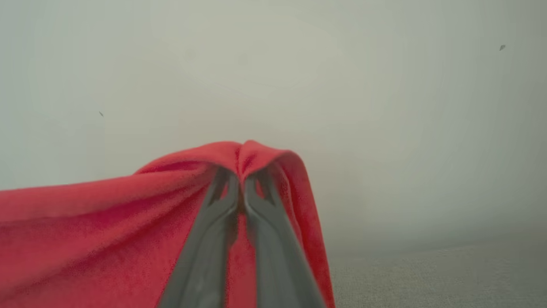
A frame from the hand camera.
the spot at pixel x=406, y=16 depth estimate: 355 millimeters
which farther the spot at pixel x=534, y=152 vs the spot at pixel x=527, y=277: the spot at pixel x=534, y=152
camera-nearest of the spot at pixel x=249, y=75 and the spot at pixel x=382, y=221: the spot at pixel x=249, y=75
